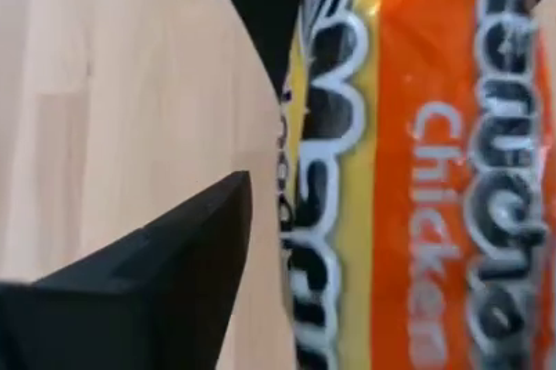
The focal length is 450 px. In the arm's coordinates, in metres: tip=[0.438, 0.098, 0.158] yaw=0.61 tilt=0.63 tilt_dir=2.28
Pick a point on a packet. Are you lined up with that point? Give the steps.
Packet: pixel (439, 3)
Going straight down, the gripper lands at: (374, 198)
Offset right in the image ≈ 0.008 m
Offset up in the image ≈ 0.020 m
Image right, in the arm's axes = (cos(yaw), sin(yaw)) = (cos(0.61), sin(0.61)) = (0.820, 0.573)
Image up, in the arm's axes = (-sin(yaw), cos(yaw)) = (-0.573, 0.820)
Move = offset right × image right + offset up × image up = 0.008 × (0.820, 0.573) + 0.020 × (-0.573, 0.820) = (-0.005, 0.021) m
New position = tip + move = (0.438, 0.098) + (-0.005, 0.021) = (0.433, 0.119) m
Length of the move = √((-0.005)² + 0.021²) = 0.022 m
Lined up (within 0.02 m)? 0.022 ≥ 0.02, so no
